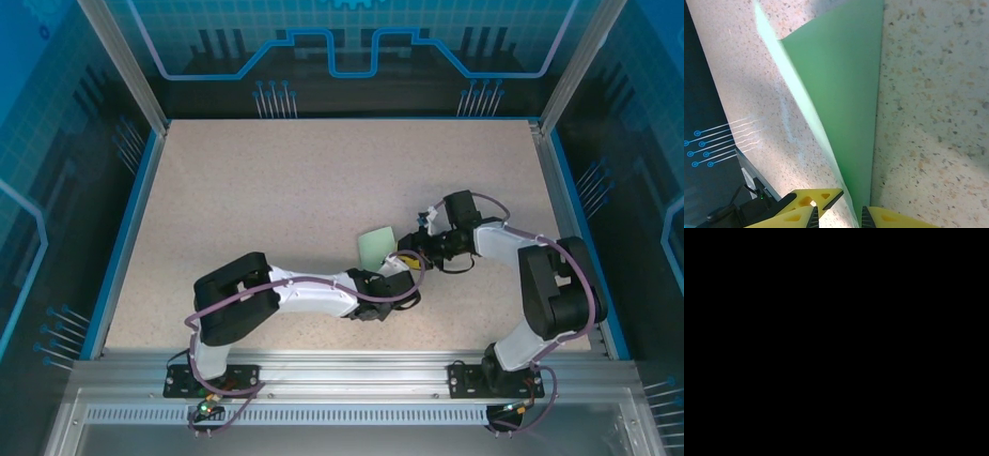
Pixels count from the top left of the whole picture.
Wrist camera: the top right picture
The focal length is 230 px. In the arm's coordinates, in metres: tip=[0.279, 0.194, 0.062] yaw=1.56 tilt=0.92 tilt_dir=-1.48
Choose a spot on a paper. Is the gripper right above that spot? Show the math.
Paper: at (842, 95)
Where the gripper would land: (924, 162)
Offset right in the picture ≈ -0.061 m
Offset up in the picture ≈ 0.021 m
Picture right, in the arm's axes = (cos(yaw), sin(yaw)) = (cos(1.56), sin(1.56)) = (0.011, 1.000)
Picture up, in the arm's axes = (-sin(yaw), cos(yaw)) = (-1.000, 0.011)
Move = offset right × picture right + offset up × picture up = -0.061 × (0.011, 1.000) + 0.021 × (-1.000, 0.011) = (-0.022, -0.061) m
Target = tip + move = (0.279, 0.194) + (-0.022, -0.061) = (0.257, 0.133) m
Length of the move = √((-0.022)² + (-0.061)²) = 0.065 m
Lined up (within 0.02 m)? 0.065 ≥ 0.02, so no
